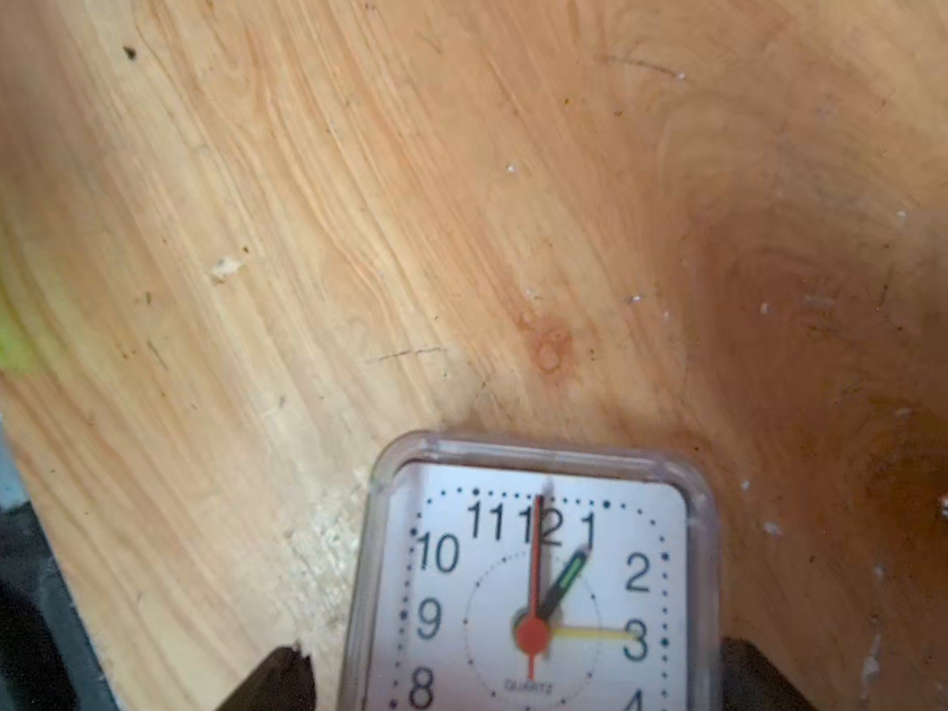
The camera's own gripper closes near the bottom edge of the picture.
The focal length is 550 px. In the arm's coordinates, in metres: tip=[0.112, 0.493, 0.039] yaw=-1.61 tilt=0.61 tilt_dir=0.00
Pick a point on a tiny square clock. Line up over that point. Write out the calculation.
Tiny square clock: pixel (528, 631)
Spot straight below the gripper: (515, 673)
Offset right in the image: about 0.002 m
Offset up in the image: about 0.006 m
Image right, in the arm's axes = (cos(yaw), sin(yaw)) = (cos(-1.61), sin(-1.61)) = (-0.039, -0.999)
Image up, in the arm's axes = (-sin(yaw), cos(yaw)) = (0.999, -0.039)
Move = offset right * image right + offset up * image up = 0.002 * (-0.039, -0.999) + 0.006 * (0.999, -0.039) = (0.006, -0.002) m
Goal = tip + move = (0.112, 0.493) + (0.006, -0.002) = (0.118, 0.491) m
Distance to move = sqrt(0.006^2 + (-0.002)^2) = 0.006 m
Lined up to begin with (within 0.02 m)? 0.006 < 0.02, so yes
